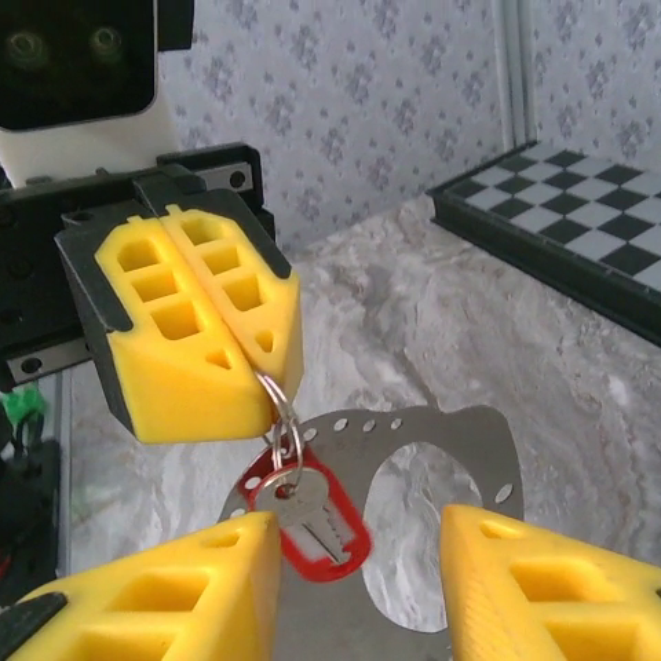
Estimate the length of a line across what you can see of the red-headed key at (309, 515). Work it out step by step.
True span ~ 3.8 cm
Edge pixels: (264, 453), (350, 572)
Apparent span = sqrt((350 - 264)**2 + (572 - 453)**2) = 147 px
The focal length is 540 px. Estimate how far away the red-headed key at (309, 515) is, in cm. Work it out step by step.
Depth = focal length * true span / apparent span = 540 * 3.8 / 147 = 14.0 cm
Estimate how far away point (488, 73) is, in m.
0.79
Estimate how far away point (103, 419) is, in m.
0.56
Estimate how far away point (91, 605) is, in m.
0.06
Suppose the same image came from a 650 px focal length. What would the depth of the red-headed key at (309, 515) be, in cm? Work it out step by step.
Depth = focal length * true span / apparent span = 650 * 3.8 / 147 = 16.8 cm
